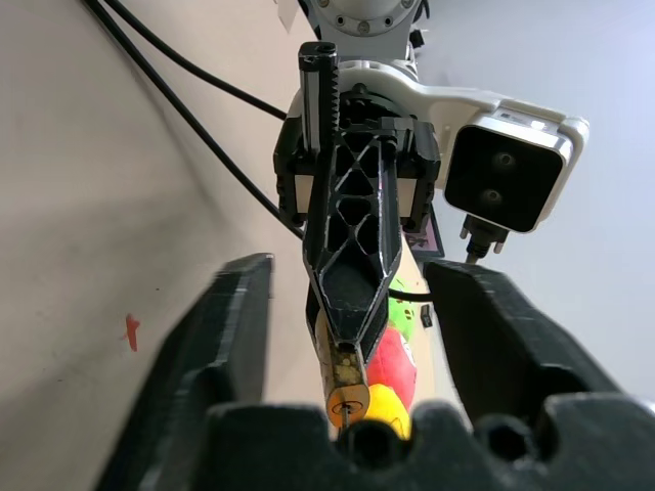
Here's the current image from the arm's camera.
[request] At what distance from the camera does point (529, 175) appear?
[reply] 15.2 centimetres.
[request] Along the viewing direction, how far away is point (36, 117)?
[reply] 14.9 centimetres.
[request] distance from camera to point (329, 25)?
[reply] 19.8 centimetres.
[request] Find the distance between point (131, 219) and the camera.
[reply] 17.6 centimetres.
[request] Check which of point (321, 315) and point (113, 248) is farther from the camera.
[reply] Point (113, 248).
